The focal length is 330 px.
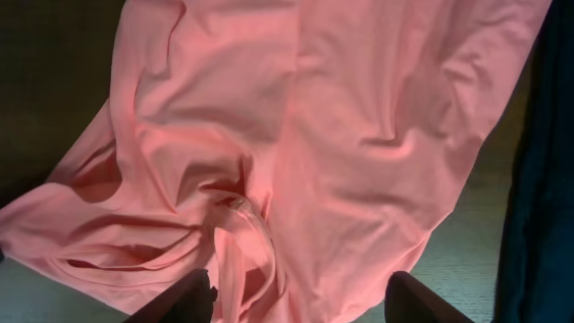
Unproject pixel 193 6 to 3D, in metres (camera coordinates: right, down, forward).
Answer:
(-0.080, -0.133, 0.286)

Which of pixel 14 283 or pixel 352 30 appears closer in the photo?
pixel 352 30

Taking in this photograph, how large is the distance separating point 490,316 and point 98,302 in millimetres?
379

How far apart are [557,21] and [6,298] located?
573 millimetres

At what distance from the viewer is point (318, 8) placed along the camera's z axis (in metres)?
0.292

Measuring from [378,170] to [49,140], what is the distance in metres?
0.309

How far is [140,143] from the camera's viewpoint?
11.75 inches

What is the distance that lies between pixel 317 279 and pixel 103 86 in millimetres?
269

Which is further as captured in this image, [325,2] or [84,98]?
[84,98]

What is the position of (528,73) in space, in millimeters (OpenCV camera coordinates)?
(222, -80, 294)

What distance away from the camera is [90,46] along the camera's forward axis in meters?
0.310

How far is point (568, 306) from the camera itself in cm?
28.0

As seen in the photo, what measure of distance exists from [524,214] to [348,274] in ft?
0.560

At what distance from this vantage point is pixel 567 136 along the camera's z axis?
279 millimetres

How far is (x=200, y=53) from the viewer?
0.966 feet

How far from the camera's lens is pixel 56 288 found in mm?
322

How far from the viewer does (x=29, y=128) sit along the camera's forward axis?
316mm

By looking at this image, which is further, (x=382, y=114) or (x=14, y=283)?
(x=14, y=283)

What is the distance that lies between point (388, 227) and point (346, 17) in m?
0.194

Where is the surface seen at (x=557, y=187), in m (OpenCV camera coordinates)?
(0.238, 0.023, 0.280)

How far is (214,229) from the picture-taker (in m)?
0.295
